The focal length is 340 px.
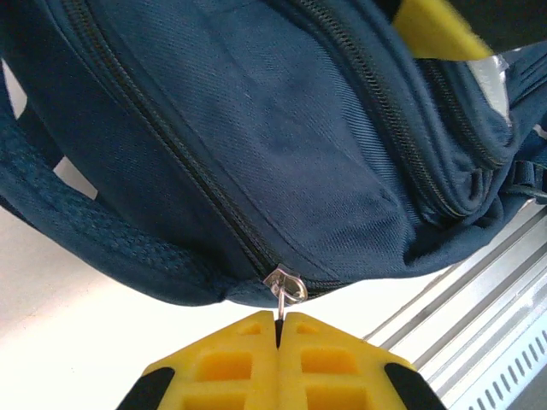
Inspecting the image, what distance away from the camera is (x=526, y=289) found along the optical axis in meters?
0.319

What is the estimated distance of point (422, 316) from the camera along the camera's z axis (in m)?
0.277

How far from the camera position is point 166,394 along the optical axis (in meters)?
0.055

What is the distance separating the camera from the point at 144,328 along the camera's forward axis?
20.8 cm

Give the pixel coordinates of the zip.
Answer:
(248,243)

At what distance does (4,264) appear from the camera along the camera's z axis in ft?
0.617

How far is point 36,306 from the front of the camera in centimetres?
19.1

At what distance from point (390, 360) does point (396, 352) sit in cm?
23.1

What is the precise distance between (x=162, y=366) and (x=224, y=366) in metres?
0.014

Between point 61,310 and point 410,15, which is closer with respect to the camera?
point 410,15

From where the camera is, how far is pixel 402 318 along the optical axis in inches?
10.62

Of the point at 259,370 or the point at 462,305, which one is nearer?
the point at 259,370

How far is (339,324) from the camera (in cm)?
25.1

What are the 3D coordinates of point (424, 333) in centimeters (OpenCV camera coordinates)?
(12.4, 10.8, 27.5)

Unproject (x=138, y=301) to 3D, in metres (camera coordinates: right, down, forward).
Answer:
(-0.084, 0.062, 0.208)

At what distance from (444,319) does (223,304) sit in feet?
0.628

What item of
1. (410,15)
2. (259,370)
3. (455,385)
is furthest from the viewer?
(455,385)

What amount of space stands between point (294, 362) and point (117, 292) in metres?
0.174
